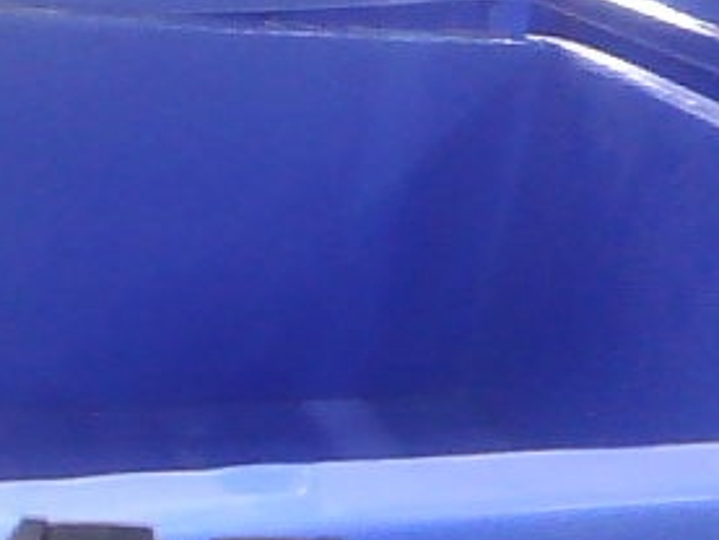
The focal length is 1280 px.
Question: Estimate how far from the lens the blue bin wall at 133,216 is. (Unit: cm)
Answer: ~51.0 cm.

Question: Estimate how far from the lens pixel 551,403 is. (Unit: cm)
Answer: ~52.9 cm.

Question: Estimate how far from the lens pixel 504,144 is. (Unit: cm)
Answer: ~56.5 cm.

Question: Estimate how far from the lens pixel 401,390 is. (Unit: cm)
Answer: ~58.1 cm.

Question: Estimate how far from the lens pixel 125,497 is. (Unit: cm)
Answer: ~17.7 cm.

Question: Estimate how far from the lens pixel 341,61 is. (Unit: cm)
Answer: ~52.7 cm.

